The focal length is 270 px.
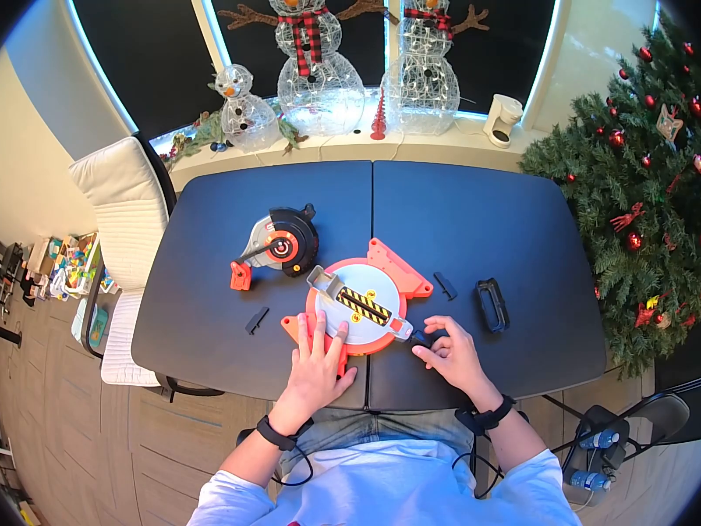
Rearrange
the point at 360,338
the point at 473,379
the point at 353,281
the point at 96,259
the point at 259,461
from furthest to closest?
the point at 96,259
the point at 353,281
the point at 360,338
the point at 473,379
the point at 259,461

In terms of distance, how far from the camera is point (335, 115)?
1.15 metres

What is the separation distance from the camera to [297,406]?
352 millimetres

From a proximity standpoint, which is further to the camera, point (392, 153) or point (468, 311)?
point (392, 153)

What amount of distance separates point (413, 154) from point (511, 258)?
856mm

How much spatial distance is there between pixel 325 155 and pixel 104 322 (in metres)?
1.52

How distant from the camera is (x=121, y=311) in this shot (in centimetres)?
82.3

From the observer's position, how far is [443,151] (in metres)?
1.17

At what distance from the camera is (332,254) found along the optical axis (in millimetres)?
557

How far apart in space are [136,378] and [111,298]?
0.81 meters

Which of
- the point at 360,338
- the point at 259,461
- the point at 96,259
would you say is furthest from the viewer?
the point at 96,259

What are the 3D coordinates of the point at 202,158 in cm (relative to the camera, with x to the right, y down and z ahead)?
(-81.5, -58.0, 125.1)

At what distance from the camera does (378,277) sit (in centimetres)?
48.6

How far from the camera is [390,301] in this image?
46.8cm

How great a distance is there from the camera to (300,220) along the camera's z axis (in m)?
0.50

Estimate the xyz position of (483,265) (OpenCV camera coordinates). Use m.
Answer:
(0.279, 0.003, 0.518)

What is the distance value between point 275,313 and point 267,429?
0.23m

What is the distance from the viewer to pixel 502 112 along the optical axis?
1049mm

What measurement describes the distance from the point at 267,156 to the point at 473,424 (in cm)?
137.0

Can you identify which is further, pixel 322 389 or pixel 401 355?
pixel 401 355

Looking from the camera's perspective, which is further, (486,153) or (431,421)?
(486,153)

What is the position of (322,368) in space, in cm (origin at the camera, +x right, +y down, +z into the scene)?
(-4.4, 16.4, 39.7)

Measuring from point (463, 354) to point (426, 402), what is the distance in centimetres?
12.0
